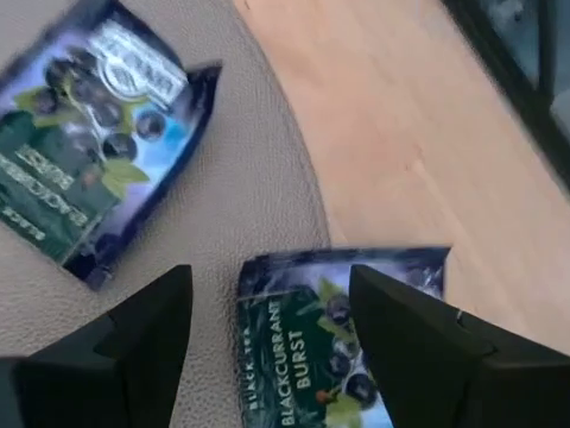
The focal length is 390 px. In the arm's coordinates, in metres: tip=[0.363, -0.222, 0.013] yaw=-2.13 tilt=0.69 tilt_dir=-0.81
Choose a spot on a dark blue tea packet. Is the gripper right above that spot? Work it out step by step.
Dark blue tea packet: pixel (64, 149)
Spot straight below the gripper: (264, 289)
Gap right in the picture ≈ -0.062 m
Gap up in the picture ≈ 0.038 m
Picture right, in the arm's axes = (cos(yaw), sin(yaw)) = (cos(-2.13), sin(-2.13)) = (-0.531, -0.848)
Picture up, in the arm's axes = (-sin(yaw), cos(yaw)) = (0.848, -0.531)
Move = gap right · picture right + gap up · picture up = -0.062 · (-0.531, -0.848) + 0.038 · (0.848, -0.531) = (0.065, 0.032) m
New position = tip + move = (0.363, -0.222) + (0.065, 0.032) = (0.428, -0.190) m
Distance to move = √(0.065² + 0.032²) = 0.072 m
Lined up (within 0.02 m)? 0.072 ≥ 0.02, so no
